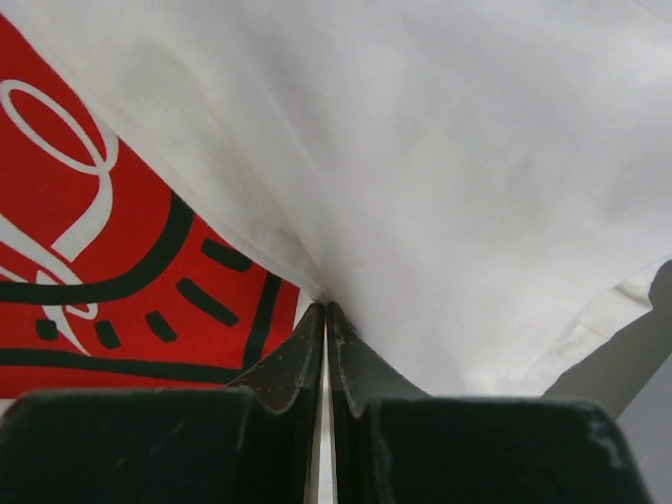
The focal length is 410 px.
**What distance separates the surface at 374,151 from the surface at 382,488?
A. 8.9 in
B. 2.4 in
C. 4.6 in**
C

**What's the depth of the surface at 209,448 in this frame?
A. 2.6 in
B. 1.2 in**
B

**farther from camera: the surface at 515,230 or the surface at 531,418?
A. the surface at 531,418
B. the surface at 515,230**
B

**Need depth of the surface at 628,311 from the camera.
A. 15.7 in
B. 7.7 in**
B

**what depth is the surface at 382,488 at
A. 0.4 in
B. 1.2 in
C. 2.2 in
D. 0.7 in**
B

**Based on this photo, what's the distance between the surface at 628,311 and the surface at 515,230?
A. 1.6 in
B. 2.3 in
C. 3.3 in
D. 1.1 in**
C

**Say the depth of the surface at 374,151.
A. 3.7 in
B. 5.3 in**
B

